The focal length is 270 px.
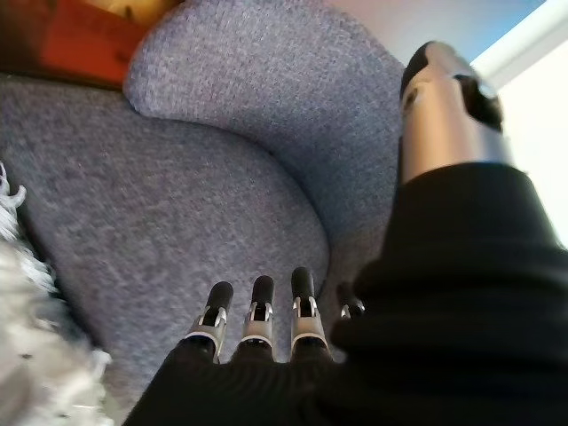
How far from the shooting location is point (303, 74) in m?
0.633

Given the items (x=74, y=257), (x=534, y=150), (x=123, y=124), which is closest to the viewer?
(x=74, y=257)

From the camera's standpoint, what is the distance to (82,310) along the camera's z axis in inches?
12.95

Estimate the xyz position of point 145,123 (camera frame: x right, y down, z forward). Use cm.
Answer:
(-24.7, -16.9, 49.4)

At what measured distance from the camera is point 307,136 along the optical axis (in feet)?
2.397

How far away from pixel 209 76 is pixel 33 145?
309 millimetres

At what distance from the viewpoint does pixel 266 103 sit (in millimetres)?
648

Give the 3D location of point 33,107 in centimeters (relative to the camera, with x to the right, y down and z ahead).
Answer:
(-34.2, -15.0, 37.1)

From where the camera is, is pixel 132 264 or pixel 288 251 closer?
pixel 132 264

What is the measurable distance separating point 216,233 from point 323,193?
39.1 cm

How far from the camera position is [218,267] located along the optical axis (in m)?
0.426

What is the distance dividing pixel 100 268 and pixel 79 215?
7.4 centimetres

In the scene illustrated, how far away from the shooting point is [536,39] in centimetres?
91.3

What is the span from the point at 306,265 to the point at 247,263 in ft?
0.560

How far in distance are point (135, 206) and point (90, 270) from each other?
10.2 cm

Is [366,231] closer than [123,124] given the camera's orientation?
No

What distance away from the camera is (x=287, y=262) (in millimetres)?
553

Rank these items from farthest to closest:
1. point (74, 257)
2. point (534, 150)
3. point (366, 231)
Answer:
point (534, 150) > point (366, 231) > point (74, 257)

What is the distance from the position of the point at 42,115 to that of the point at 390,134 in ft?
2.252

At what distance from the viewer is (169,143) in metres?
0.502

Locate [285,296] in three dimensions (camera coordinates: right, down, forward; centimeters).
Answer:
(0.5, 14.6, 50.0)

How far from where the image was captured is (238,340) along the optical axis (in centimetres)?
39.2
